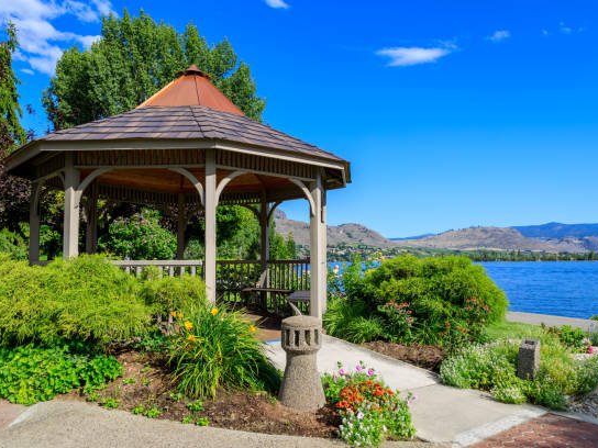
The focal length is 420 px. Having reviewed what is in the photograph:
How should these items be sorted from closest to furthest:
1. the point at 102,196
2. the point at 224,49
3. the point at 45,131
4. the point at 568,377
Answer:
the point at 568,377 < the point at 102,196 < the point at 45,131 < the point at 224,49

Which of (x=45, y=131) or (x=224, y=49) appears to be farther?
(x=224, y=49)

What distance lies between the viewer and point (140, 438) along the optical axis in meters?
3.44

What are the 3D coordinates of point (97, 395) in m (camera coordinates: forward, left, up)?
(4.26, 2.01, -1.72)

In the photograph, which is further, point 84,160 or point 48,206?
point 48,206

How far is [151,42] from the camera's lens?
18.4 m

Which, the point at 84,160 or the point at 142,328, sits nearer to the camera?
the point at 142,328

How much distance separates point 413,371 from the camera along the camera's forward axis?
5.80 meters

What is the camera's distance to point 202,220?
1722cm

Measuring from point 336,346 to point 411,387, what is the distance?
1805 mm

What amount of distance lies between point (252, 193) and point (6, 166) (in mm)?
5130

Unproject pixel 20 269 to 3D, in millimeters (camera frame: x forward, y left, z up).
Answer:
(5058, 3278, -538)

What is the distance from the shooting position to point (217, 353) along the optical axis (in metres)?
4.42

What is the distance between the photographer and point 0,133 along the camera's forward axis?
46.3ft

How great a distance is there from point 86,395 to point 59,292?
1226 millimetres

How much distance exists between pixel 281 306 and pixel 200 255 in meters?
13.7

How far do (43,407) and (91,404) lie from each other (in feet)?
1.40

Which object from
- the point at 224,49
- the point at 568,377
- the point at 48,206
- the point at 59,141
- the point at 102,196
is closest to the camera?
the point at 568,377

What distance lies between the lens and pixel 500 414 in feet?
14.2

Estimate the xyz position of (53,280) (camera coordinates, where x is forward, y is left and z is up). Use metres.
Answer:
(4.96, 2.84, -0.66)

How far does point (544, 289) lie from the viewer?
37.0m

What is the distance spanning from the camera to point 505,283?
45645 mm

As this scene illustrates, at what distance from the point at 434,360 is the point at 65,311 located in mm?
4904
